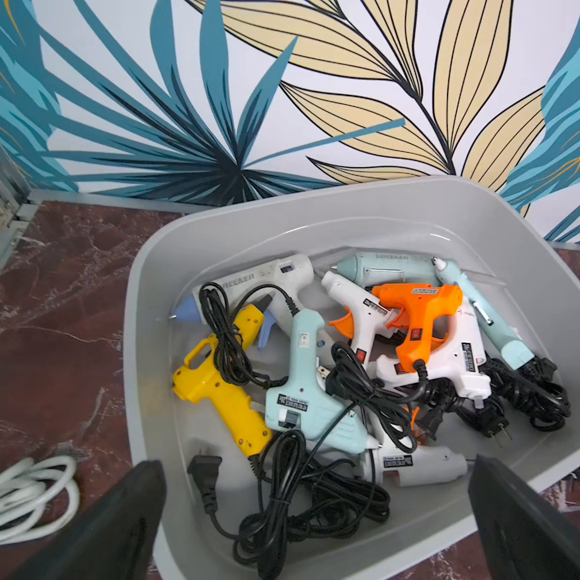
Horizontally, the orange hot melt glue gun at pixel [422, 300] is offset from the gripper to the right.
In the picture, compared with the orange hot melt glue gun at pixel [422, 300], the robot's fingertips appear lower.
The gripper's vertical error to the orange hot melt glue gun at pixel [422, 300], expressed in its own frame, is 7.8 cm down.
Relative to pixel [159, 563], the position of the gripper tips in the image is higher.
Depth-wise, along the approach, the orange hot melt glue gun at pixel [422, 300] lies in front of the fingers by 23.9 cm.
